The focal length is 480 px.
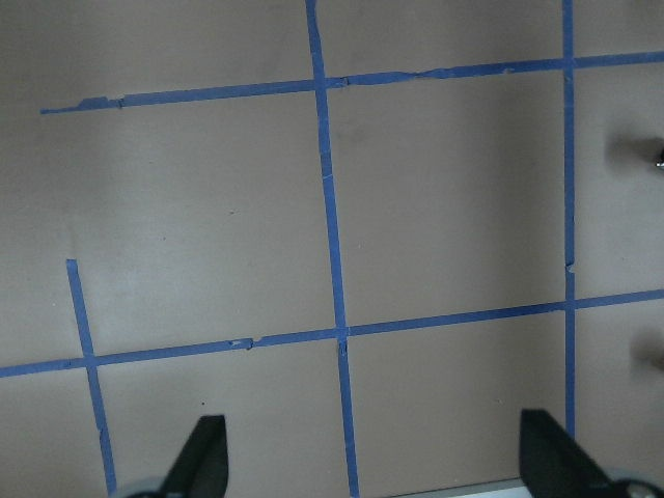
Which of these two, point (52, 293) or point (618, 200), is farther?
point (618, 200)

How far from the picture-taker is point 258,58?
0.435m

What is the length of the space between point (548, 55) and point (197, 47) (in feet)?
1.075

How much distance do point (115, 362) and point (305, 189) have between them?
0.252 metres

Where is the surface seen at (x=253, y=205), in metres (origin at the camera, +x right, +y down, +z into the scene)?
(-0.080, -0.038, 0.457)

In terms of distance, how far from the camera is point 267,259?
1.530 ft

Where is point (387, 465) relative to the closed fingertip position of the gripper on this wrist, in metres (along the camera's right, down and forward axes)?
(0.043, 0.176, 0.355)

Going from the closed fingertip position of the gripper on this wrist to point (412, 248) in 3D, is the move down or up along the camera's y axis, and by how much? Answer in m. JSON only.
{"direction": "up", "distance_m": 0.057}

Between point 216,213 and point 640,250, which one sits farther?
point 640,250

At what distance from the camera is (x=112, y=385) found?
1.554 ft

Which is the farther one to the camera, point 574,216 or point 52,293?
point 574,216

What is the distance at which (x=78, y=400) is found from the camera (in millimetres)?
473

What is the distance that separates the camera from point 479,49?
450mm

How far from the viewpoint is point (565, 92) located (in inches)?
18.27

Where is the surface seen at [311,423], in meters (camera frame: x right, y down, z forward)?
(-0.027, 0.185, 0.499)

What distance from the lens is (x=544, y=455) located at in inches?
5.08

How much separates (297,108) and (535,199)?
252 millimetres

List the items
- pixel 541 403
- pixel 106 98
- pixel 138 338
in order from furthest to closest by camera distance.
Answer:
pixel 541 403, pixel 138 338, pixel 106 98

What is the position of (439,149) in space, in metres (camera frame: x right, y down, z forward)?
(0.098, -0.093, 0.463)

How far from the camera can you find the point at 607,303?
505 millimetres

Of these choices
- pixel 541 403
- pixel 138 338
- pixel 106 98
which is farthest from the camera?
pixel 541 403

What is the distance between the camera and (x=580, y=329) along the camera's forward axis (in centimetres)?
50.7

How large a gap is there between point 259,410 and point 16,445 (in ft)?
0.800

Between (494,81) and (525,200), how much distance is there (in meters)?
0.120

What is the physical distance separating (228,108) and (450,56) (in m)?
0.212

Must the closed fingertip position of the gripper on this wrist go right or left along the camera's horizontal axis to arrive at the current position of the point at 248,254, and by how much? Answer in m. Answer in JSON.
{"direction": "left", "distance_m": 0.097}

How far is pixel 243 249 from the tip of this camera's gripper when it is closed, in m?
0.325
